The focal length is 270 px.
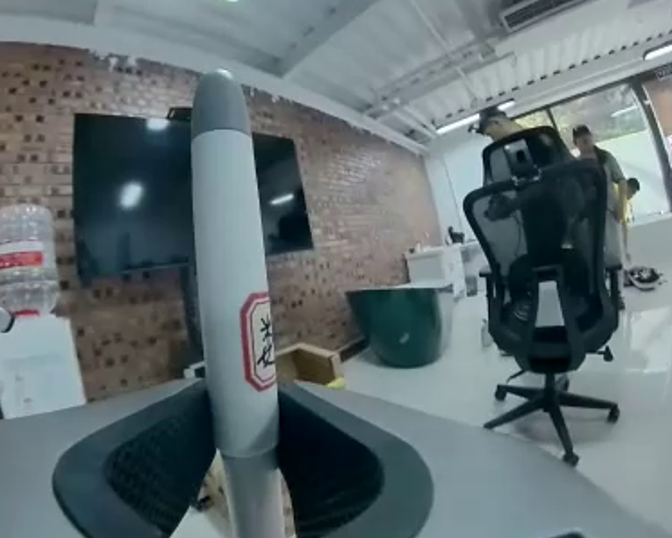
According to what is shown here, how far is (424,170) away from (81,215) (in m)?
5.551

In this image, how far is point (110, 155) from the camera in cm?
82.9

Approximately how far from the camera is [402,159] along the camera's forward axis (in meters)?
4.454

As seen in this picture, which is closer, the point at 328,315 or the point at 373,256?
the point at 328,315

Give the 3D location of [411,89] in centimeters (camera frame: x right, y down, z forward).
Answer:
(115.7, -236.0, 335.2)

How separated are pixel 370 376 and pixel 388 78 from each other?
344.1 centimetres

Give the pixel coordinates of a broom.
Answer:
[218,227]

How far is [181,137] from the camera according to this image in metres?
1.090

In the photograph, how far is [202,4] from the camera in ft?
4.508

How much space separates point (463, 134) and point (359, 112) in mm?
2137

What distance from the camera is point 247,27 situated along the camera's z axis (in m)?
1.779

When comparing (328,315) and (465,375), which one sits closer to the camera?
(465,375)

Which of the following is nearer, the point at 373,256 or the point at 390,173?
the point at 373,256

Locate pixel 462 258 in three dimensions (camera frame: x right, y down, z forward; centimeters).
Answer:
(217.9, -15.3, 481.0)

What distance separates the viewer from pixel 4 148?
2.058 feet

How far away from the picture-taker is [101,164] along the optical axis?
800 mm

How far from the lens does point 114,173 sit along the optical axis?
84.5 cm

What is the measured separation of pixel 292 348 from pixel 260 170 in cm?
100.4
